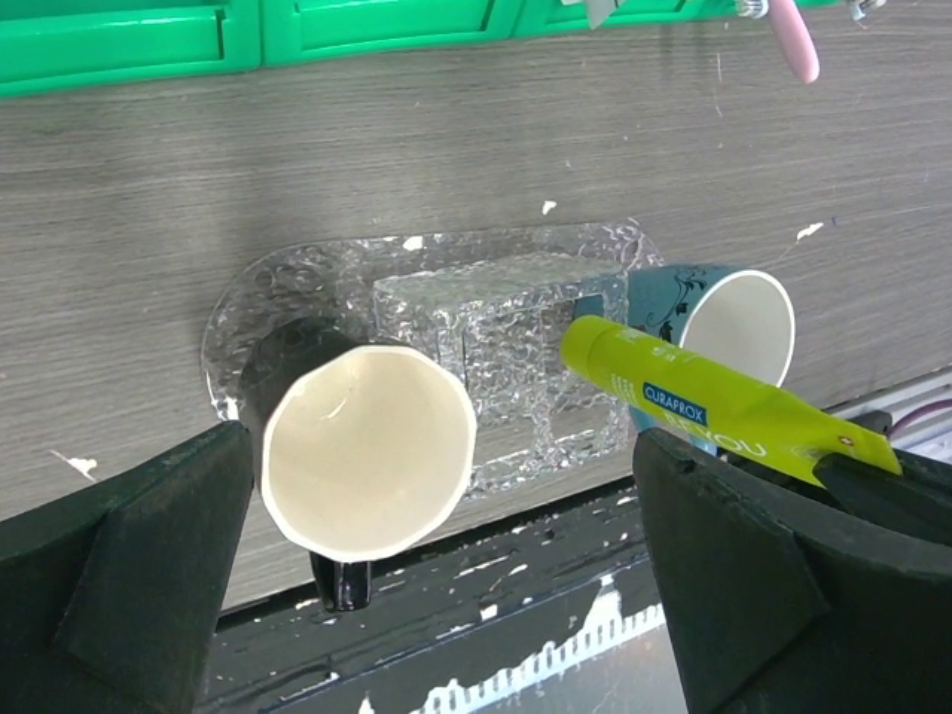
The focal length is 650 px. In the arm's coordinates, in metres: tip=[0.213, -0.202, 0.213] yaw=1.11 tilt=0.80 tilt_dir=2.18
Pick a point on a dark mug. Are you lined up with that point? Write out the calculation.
Dark mug: pixel (357, 412)
Spot straight below the gripper: (320, 361)
Offset right in the image ~ 0.016 m
Offset up in the image ~ -0.022 m
Image right, in the arm's axes = (cos(yaw), sin(yaw)) = (cos(1.11), sin(1.11)) = (0.445, 0.896)
Image up, in the arm's axes = (-sin(yaw), cos(yaw)) = (-0.896, 0.445)
Move = offset right * image right + offset up * image up = 0.016 * (0.445, 0.896) + (-0.022) * (-0.896, 0.445) = (0.027, 0.005) m
Target = tip + move = (0.213, -0.202) + (0.027, 0.005) = (0.240, -0.197) m
Length of the move = sqrt(0.027**2 + 0.005**2) = 0.027 m
Lined up (within 0.02 m)? 0.027 >= 0.02, so no
